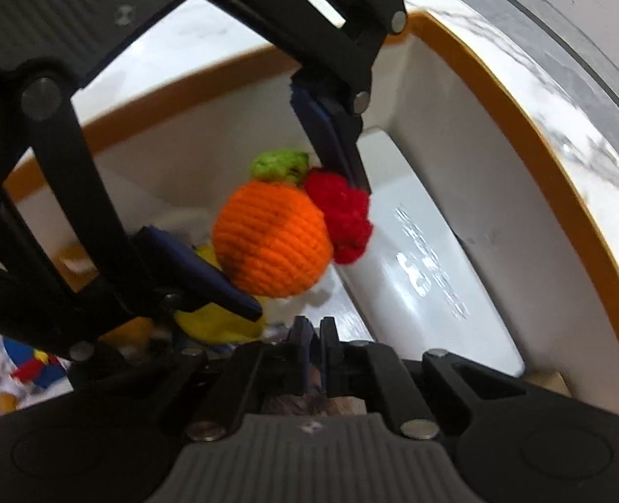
Operator: Roughly how far is the point at (372, 127) from the point at (159, 104) in the actual scene, in cm? Digits only.
Robot: 13.3
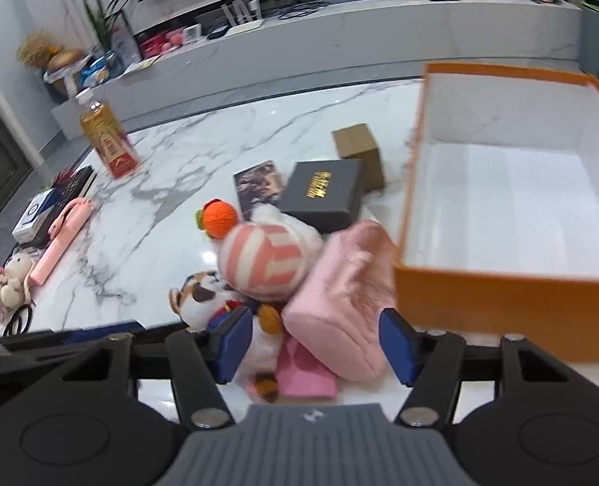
Operator: Roughly how far is the point at (121, 460) from the point at (460, 31) in the actual scene, in cm? Digits only.
Robot: 182.1
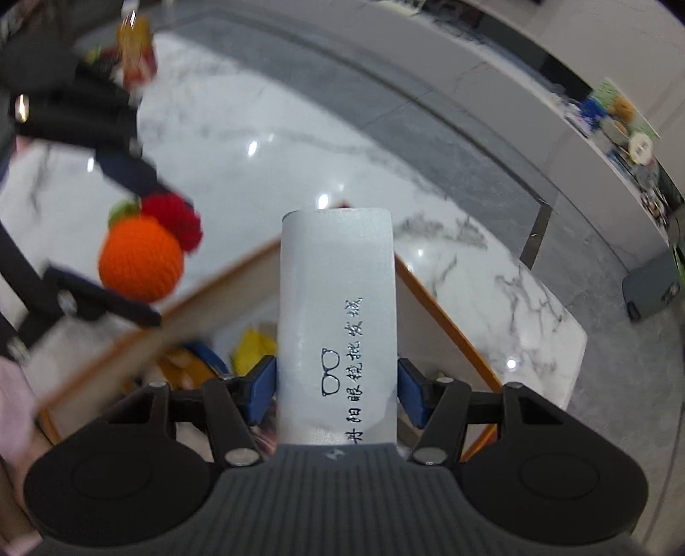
Operator: Roughly how far is the point at (83, 176) from the point at (561, 335) in the actual scene, in cm? Digits only.
Robot: 75.6
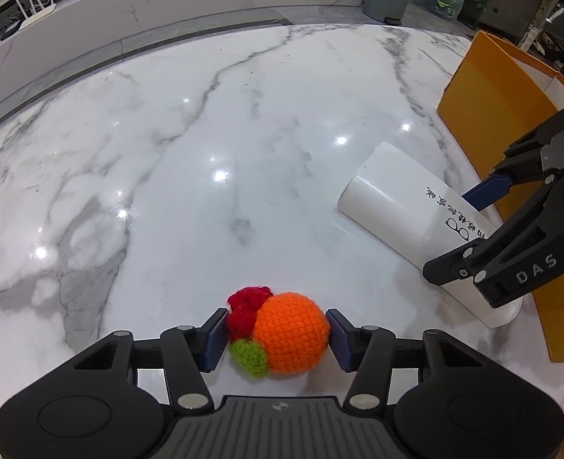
Operator: Roughly how far is the point at (412, 236) from the point at (210, 266) in the actual scene, in cm? Digits only.
Robot: 12.5
